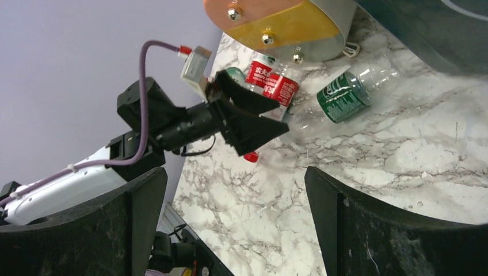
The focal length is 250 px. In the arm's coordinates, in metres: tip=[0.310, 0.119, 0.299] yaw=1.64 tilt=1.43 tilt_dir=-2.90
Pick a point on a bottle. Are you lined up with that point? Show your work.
Bottle: at (343, 99)
Where the gripper would land if it went straight down: (416, 216)
Offset right in the image ≈ -0.029 m
Offset up in the image ≈ 0.169 m
Image right, in the arm's axes = (cos(yaw), sin(yaw)) = (cos(1.64), sin(1.64)) = (-0.069, 0.998)
Image up, in the arm's axes = (-sin(yaw), cos(yaw)) = (-0.998, -0.069)
Move = offset right · image right + offset up · image up = -0.029 · (-0.069, 0.998) + 0.169 · (-0.998, -0.069) = (-0.167, -0.041) m
New position = tip + move = (0.310, 0.119) + (-0.167, -0.041) = (0.143, 0.078) m
Distance to move = √((-0.167)² + (-0.041)²) = 0.172 m
Lined up (within 0.02 m)? 0.172 ≥ 0.02, so no
